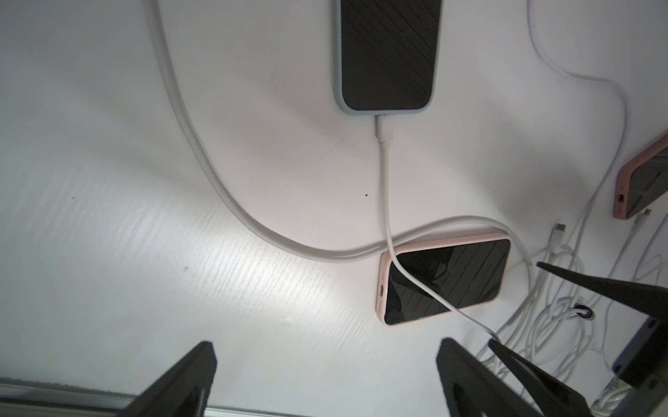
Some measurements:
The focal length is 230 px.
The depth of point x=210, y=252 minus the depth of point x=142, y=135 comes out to 3.0 centimeters.
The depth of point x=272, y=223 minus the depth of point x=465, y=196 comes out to -5.1 centimeters.
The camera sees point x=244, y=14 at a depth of 13.1 centimeters.
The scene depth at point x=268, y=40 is 13.8 centimeters.
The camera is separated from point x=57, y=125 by 12.0 centimeters.
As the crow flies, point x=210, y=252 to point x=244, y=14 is 13.8 centimeters.
